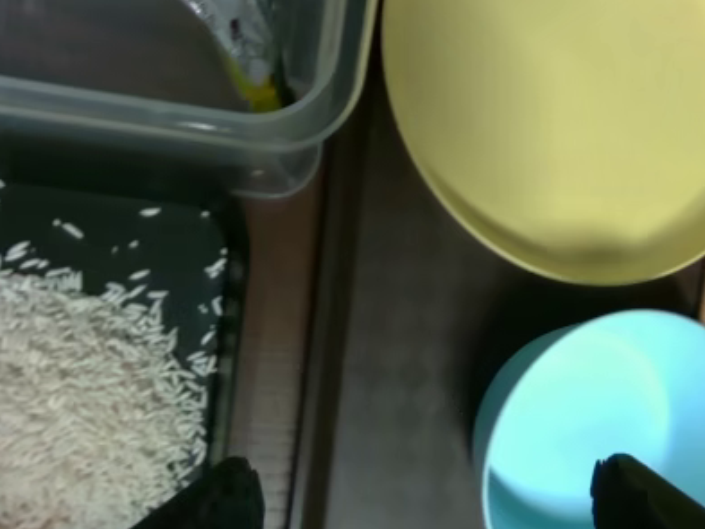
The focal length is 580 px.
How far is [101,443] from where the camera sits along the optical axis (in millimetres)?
216

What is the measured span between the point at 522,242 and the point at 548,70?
74 millimetres

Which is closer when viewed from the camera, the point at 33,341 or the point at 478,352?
the point at 33,341

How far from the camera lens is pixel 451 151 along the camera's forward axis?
0.770 ft

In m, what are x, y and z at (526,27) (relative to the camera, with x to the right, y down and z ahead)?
(0.073, -0.099, 0.239)

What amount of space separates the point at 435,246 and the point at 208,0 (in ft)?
0.394

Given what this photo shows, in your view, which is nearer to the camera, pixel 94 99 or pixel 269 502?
pixel 94 99

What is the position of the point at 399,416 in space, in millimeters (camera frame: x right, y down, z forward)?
(20, 63, 237)

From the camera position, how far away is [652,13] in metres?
0.245

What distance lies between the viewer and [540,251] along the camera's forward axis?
9.38 inches

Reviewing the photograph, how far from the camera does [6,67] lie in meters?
0.217

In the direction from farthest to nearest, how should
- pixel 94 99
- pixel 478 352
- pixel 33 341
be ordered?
pixel 478 352 → pixel 33 341 → pixel 94 99

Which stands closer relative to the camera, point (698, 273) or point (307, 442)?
point (307, 442)

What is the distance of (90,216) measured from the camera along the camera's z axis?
0.221 m

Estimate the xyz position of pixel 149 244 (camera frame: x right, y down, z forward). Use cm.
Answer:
(-7.3, -0.7, 22.4)

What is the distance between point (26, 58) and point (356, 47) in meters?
0.145

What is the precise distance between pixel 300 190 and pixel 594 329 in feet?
0.431

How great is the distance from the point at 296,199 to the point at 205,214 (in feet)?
0.112

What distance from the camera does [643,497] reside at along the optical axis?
0.067 metres

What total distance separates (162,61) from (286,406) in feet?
0.448

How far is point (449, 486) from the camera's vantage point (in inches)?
9.42

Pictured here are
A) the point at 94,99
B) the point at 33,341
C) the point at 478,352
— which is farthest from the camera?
the point at 478,352

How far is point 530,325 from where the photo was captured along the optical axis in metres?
0.244
